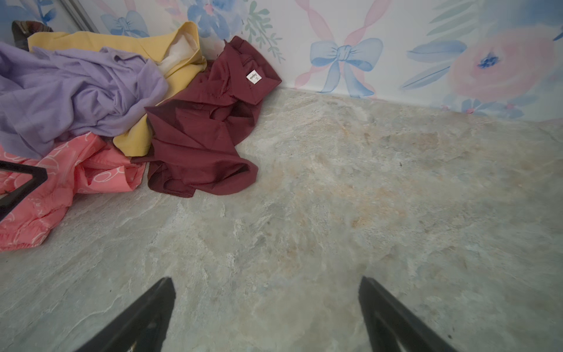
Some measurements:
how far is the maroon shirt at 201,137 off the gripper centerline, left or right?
12.0 centimeters to the left
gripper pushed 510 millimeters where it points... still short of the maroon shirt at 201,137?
nope
